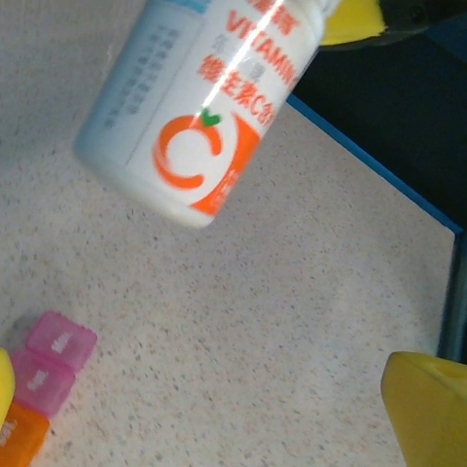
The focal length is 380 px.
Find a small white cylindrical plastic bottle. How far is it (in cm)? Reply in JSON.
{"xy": [204, 73], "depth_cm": 8.2}
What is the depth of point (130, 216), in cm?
34.8
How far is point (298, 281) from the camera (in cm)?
38.0
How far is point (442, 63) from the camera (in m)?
0.520
